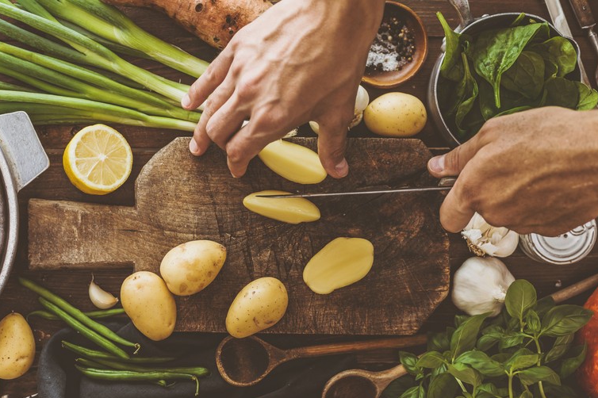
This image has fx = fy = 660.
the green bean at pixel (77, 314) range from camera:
61 centimeters
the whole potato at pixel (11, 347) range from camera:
60 centimeters
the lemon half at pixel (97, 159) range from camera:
59 centimeters
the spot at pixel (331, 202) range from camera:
59 centimeters
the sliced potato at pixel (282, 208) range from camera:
58 centimeters
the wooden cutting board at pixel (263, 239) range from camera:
59 centimeters
